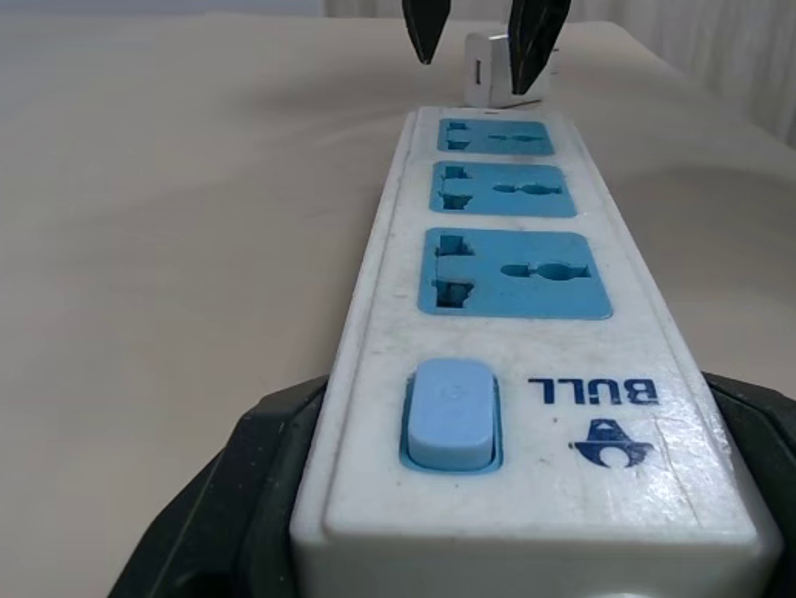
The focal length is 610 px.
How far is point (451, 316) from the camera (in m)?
0.101
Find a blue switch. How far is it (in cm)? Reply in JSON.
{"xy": [453, 418], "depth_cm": 7.6}
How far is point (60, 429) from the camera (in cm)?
12.8
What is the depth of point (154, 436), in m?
0.127
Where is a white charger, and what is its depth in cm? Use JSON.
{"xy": [535, 501], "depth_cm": 7.1}
